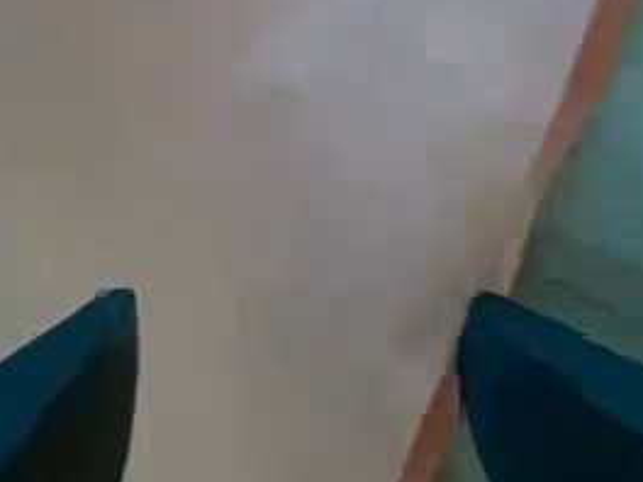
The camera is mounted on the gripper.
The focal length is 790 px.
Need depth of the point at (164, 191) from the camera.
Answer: 142 millimetres
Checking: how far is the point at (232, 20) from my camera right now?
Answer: 120 millimetres
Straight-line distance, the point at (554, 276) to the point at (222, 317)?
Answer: 62 millimetres
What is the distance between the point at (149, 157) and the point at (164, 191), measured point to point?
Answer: 7 millimetres
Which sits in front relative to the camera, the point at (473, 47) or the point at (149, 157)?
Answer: the point at (473, 47)
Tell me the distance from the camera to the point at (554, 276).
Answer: 105 millimetres
